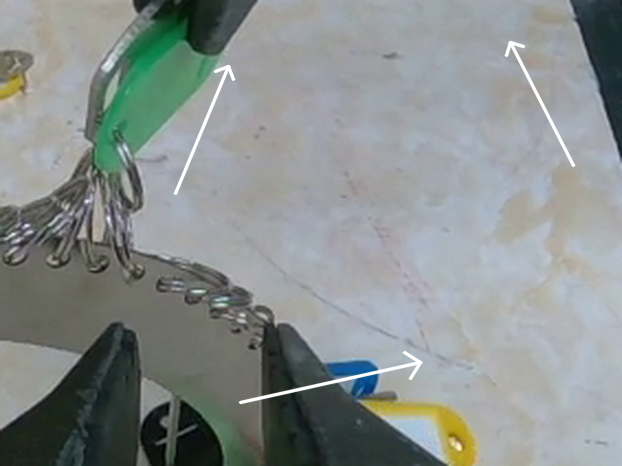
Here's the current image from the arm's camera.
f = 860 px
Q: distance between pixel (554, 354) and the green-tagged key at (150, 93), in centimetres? 19.3 cm
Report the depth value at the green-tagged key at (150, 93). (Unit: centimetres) 13.2 cm
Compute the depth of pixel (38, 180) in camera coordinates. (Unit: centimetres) 33.2 cm
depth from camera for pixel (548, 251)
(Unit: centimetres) 31.5 cm
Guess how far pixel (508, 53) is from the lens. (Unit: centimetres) 39.6 cm
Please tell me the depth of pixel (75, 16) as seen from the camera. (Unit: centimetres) 41.3 cm
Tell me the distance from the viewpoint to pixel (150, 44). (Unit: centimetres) 12.6 cm
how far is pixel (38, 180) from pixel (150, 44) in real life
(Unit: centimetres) 22.2 cm
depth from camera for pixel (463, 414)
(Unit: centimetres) 26.7 cm
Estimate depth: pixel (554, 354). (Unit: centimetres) 28.4 cm
